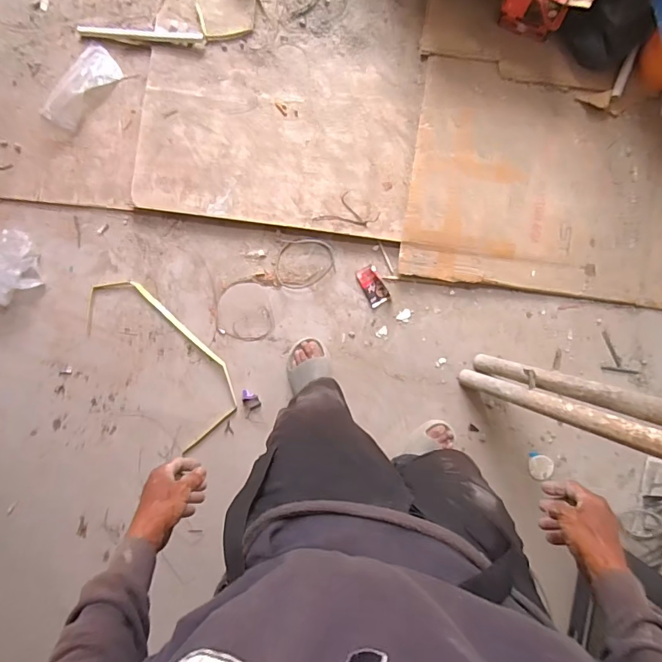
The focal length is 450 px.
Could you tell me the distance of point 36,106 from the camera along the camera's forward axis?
1.16 meters

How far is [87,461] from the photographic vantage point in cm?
122.4

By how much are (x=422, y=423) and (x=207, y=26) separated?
1.18 meters

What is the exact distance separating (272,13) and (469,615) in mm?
1321

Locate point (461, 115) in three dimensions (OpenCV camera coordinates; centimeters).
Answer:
(32.7, -54.4, 113.8)

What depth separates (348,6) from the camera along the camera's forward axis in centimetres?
111.8

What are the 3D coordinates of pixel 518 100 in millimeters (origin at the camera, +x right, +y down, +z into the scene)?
(465, -575, 1133)

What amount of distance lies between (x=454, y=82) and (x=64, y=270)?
114.9cm

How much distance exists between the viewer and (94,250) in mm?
1197

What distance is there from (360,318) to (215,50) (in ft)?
2.62

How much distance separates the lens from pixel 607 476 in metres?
1.17

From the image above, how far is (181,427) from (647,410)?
103.2 cm

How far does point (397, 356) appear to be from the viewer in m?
1.19

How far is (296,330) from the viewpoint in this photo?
1191 mm

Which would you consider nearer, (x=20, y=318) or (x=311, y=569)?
(x=311, y=569)

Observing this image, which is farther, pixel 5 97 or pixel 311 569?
pixel 5 97

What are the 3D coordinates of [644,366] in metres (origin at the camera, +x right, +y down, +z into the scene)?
(0.777, 0.087, 1.160)

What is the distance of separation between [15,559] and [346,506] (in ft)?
4.49

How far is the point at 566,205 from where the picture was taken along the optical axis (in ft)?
3.71

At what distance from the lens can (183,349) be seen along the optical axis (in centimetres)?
119.9
